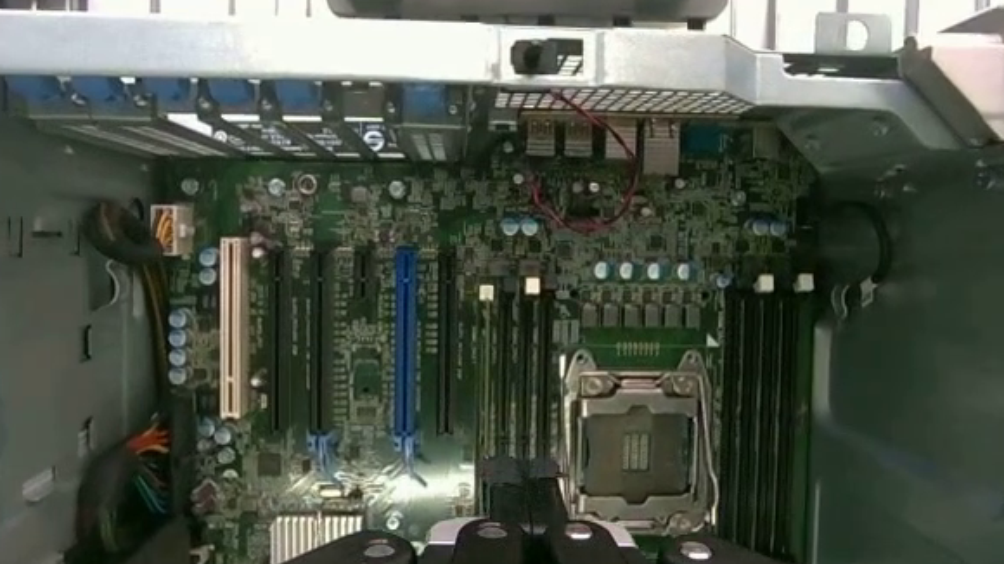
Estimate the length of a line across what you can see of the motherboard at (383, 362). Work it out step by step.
Actual span ≈ 27.6 cm
Edges: (172, 377), (725, 340)
Apparent span = √((725 − 172)² + (377 − 340)²) = 554 px
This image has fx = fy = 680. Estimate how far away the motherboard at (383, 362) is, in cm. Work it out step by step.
Depth = focal length × actual span ÷ apparent span = 680 × 27.6 ÷ 554 = 33.9 cm
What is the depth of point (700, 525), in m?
0.347
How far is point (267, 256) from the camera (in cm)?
32.9
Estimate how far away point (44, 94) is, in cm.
21.6
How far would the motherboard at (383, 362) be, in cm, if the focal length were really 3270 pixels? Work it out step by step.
Depth = focal length × actual span ÷ apparent span = 3270 × 27.6 ÷ 554 = 162.9 cm
